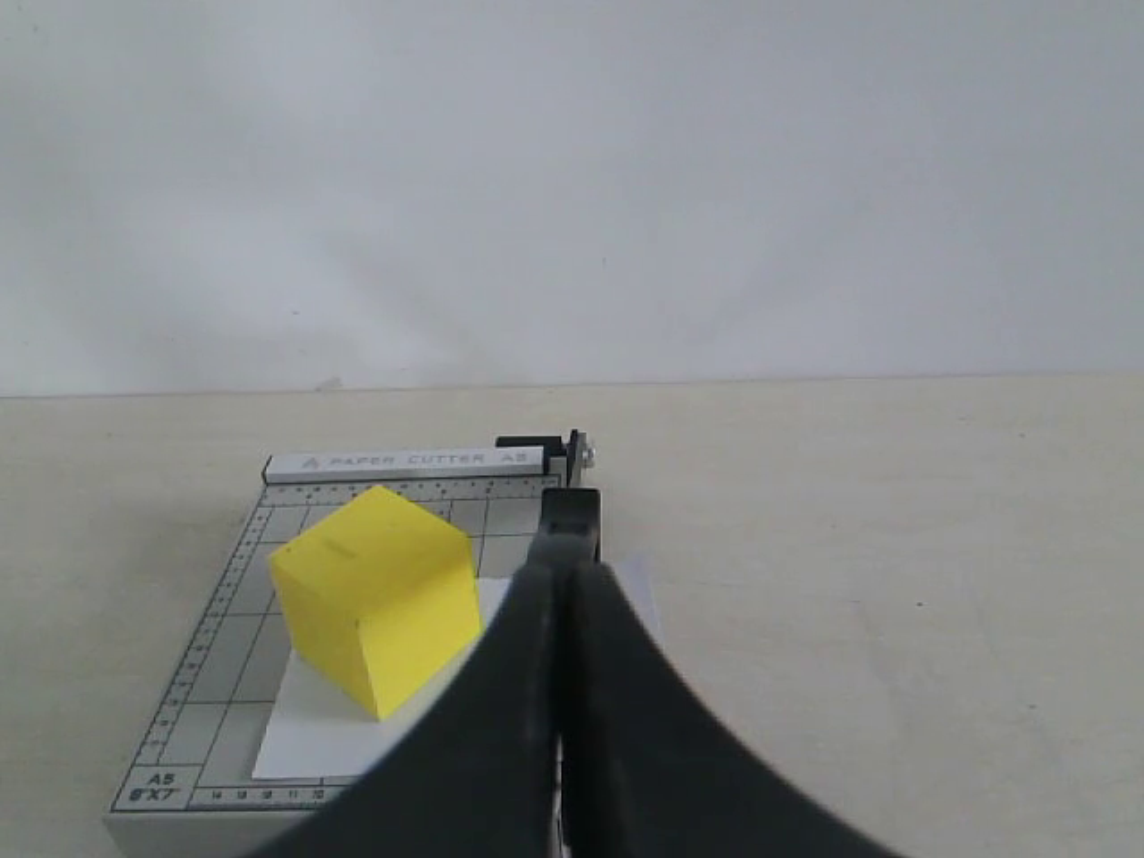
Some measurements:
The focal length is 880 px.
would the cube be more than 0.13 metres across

nope

